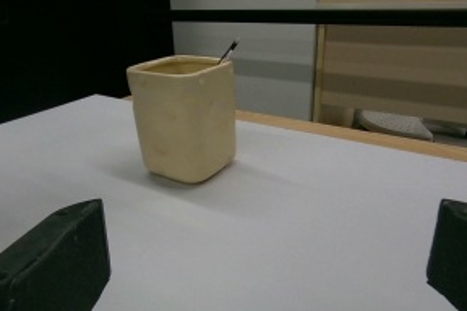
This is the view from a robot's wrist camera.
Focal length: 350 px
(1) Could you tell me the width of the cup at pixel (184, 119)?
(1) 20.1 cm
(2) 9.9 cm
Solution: 2
